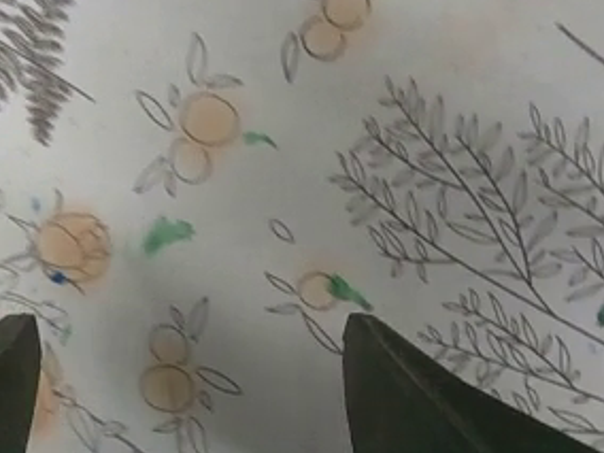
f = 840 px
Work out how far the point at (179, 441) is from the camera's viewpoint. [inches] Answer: 7.4 in
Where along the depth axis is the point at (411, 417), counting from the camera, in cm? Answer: 10.6 cm
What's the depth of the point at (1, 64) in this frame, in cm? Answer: 18.8 cm
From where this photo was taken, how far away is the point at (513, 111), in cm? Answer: 16.5 cm
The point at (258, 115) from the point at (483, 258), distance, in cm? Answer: 5.4 cm
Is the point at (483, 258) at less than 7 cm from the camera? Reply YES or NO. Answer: NO
